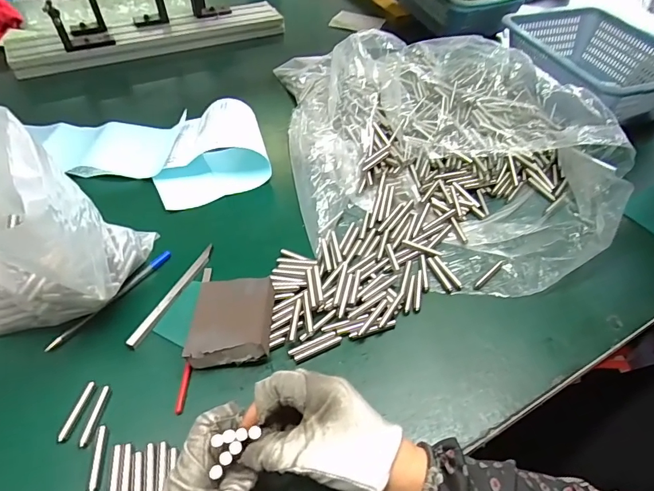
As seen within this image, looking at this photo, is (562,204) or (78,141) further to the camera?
(78,141)

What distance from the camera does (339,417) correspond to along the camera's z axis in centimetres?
27.9

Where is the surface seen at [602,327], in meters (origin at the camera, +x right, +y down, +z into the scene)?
(0.289, 0.086, 0.418)

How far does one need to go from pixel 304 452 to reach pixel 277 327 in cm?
15.7

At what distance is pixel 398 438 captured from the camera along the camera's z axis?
0.925 ft

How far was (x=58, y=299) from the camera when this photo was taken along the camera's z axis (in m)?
0.401

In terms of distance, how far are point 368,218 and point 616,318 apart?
0.299 metres

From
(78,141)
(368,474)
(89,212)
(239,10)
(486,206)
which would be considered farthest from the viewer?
(239,10)

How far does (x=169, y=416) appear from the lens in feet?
1.235

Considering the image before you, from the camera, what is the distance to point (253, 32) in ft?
3.088

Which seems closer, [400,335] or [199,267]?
[400,335]

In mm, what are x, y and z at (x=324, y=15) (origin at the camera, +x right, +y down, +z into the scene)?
(-4, -607, 1128)

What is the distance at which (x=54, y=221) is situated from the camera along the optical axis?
0.315 metres

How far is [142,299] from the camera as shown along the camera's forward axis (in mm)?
461

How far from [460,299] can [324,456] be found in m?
0.241

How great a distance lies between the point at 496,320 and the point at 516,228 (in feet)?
0.472

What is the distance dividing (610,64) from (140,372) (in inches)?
37.82

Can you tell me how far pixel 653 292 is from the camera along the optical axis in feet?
1.484

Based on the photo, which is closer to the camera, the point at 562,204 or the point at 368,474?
the point at 368,474

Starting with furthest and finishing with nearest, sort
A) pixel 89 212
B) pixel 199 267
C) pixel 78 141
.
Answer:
pixel 78 141
pixel 199 267
pixel 89 212

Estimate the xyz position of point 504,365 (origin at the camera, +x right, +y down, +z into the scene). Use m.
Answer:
(0.171, 0.116, 0.394)

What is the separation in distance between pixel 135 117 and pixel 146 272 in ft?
1.776

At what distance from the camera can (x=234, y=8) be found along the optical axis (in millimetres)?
936
